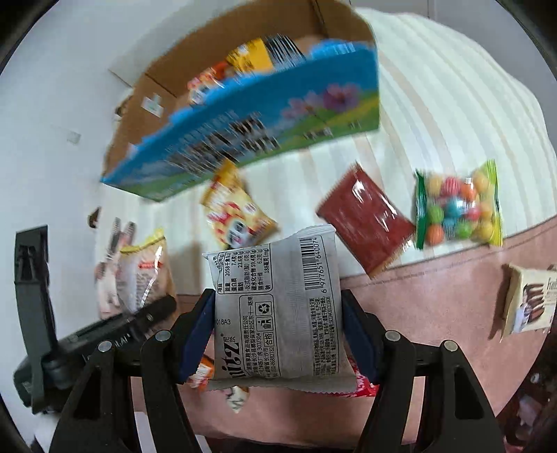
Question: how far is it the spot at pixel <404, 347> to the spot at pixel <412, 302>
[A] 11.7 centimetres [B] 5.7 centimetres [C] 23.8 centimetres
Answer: A

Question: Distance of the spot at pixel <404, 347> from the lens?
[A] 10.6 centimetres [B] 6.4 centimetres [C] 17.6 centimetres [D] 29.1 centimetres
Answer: B

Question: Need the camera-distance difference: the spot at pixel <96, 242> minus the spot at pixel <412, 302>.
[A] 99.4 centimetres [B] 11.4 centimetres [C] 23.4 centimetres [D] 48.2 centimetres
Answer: C

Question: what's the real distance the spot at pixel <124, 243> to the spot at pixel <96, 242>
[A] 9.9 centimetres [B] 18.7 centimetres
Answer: B

